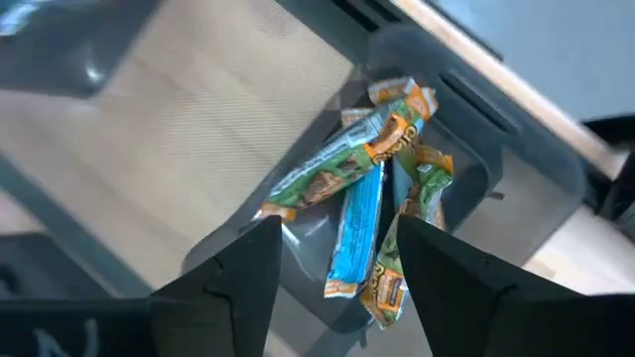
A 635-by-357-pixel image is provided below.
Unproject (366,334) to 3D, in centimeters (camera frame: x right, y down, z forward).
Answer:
(4.1, 12.5, 25.3)

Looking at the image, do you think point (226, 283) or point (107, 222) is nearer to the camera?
point (226, 283)

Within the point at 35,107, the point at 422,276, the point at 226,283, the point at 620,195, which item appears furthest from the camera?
the point at 35,107

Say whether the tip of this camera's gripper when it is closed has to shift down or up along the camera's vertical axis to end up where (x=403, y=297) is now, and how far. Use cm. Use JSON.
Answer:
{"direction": "down", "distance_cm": 6.3}

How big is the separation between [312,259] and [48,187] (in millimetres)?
233

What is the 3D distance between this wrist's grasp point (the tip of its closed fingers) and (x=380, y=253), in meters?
0.120

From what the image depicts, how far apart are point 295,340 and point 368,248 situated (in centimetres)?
10.4

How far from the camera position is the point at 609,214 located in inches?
9.05

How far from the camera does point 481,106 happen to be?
18.8 centimetres

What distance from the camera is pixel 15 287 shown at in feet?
0.895

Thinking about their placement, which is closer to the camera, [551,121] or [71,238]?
[551,121]

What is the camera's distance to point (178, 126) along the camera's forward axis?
26.3cm

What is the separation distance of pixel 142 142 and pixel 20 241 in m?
0.139

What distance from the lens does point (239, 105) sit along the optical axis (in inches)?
10.17

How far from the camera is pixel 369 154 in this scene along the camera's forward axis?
199 millimetres

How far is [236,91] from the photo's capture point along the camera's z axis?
25.8 cm

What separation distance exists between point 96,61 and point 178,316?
293 millimetres

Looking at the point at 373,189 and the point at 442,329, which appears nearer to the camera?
the point at 442,329

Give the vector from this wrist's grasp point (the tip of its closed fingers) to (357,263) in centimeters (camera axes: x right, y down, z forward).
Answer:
(1.9, 4.2, 11.5)

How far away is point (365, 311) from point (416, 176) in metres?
0.115

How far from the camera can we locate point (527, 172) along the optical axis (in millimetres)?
225

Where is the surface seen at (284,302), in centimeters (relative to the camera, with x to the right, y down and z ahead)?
(-2.5, 10.2, 25.9)

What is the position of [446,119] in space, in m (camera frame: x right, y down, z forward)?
(0.093, -0.040, 0.228)

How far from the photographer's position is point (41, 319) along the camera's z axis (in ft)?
0.109

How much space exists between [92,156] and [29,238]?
0.092 metres

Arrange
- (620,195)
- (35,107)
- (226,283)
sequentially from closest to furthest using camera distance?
(226,283), (620,195), (35,107)

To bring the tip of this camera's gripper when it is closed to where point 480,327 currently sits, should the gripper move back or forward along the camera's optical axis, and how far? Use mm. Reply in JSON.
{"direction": "back", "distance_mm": 45}
